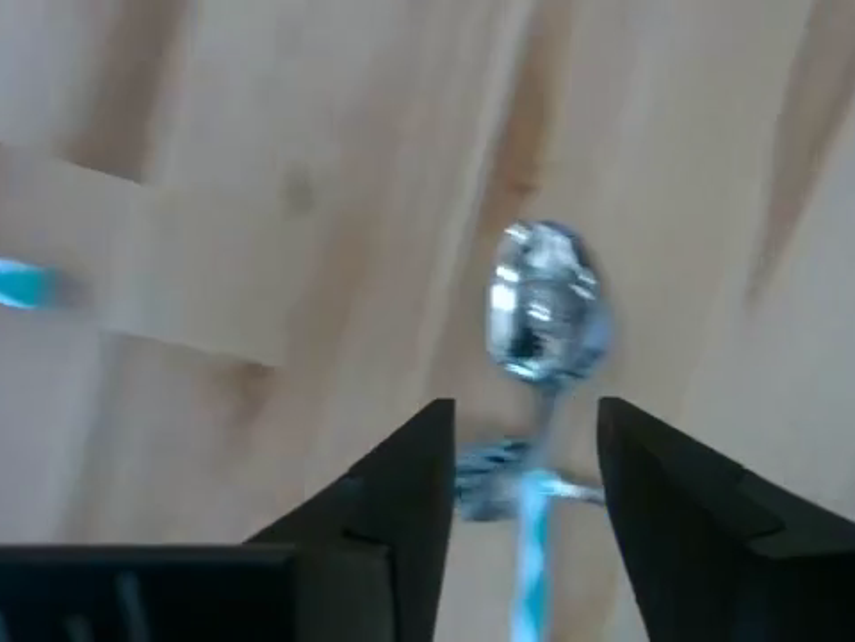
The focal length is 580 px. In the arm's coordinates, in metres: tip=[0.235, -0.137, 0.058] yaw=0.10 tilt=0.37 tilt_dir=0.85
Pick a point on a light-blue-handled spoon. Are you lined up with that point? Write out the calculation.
Light-blue-handled spoon: at (542, 357)
Going straight down, the gripper lands at: (451, 367)
Offset right in the image: about 0.029 m
Offset up in the image: about 0.002 m
Image right, in the arm's axes = (cos(yaw), sin(yaw)) = (cos(0.10), sin(0.10)) = (0.995, 0.100)
Image up, in the arm's axes = (-sin(yaw), cos(yaw)) = (-0.100, 0.995)
Move = offset right * image right + offset up * image up = 0.029 * (0.995, 0.100) + 0.002 * (-0.100, 0.995) = (0.029, 0.005) m
New position = tip + move = (0.235, -0.137) + (0.029, 0.005) = (0.264, -0.132) m
Length of the move = sqrt(0.029^2 + 0.005^2) = 0.029 m
Lined up (within 0.02 m)? 0.029 >= 0.02, so no
